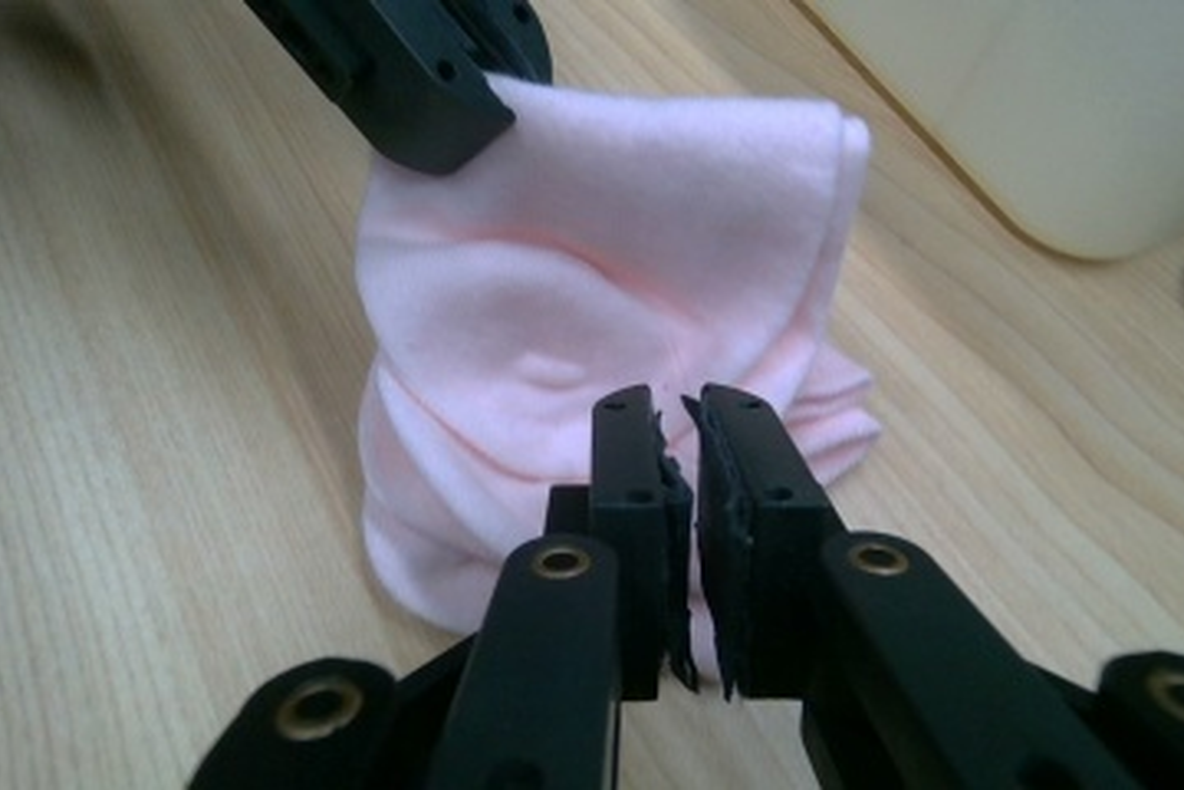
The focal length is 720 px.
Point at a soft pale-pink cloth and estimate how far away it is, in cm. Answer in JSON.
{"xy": [616, 258], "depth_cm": 10.4}
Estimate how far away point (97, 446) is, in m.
0.130
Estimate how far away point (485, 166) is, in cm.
9.6
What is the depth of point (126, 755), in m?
0.108
